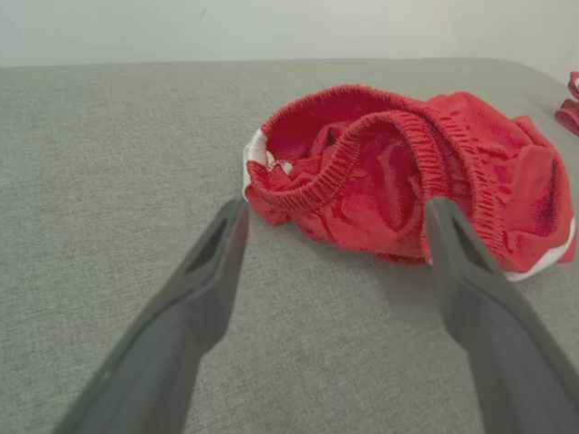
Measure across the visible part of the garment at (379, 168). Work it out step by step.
Physical size ≈ 17.1 cm
Edge pixels: (246, 147), (570, 199)
Size in the image = √((570 - 246)² + (199 - 147)²) = 328 px
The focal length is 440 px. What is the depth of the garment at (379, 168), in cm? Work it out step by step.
Depth = focal length × physical size / size in the image = 440 × 17.1 / 328 = 22.9 cm
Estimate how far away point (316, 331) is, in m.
0.208
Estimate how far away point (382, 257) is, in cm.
24.7
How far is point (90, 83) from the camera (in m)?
0.337
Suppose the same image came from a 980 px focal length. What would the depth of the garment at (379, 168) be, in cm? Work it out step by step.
Depth = focal length × physical size / size in the image = 980 × 17.1 / 328 = 51.1 cm
